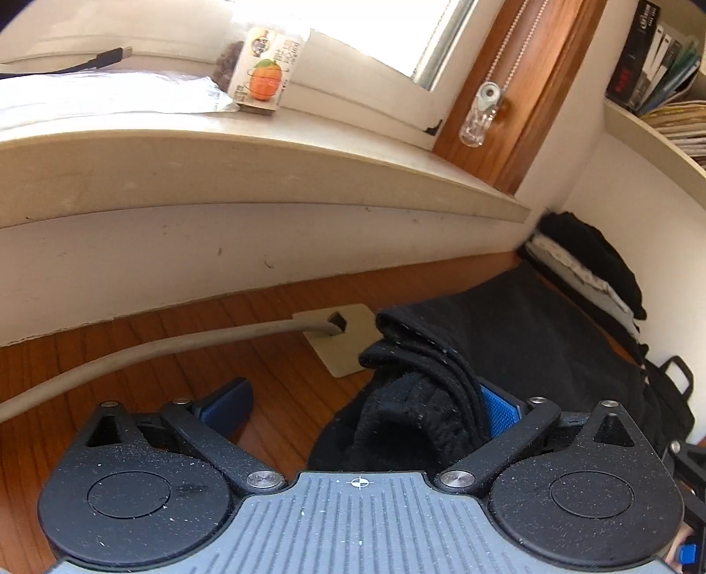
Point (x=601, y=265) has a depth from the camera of 63.2 centimeters.
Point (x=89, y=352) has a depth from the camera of 13.5 centimeters.
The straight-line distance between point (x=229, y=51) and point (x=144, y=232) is 14.1 centimeters.
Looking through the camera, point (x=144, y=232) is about 17.5 centimeters away.
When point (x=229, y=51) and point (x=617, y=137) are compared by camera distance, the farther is point (x=617, y=137).
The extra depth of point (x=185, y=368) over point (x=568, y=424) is 8.2 centimeters.
